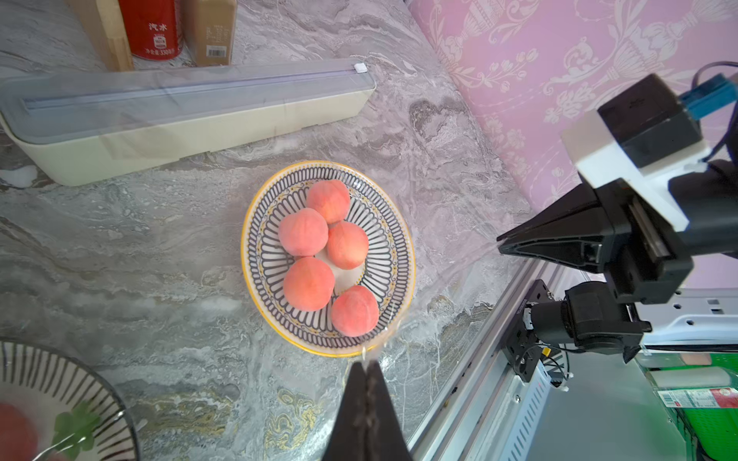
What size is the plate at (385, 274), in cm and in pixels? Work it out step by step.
True size ≈ 19.9 cm
Edge pixels: (254, 197), (397, 317)
Apparent size = √((397 - 254)² + (317 - 197)²) = 187 px
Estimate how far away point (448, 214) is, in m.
0.46
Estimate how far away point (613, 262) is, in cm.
20.3
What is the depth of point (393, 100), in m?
0.49
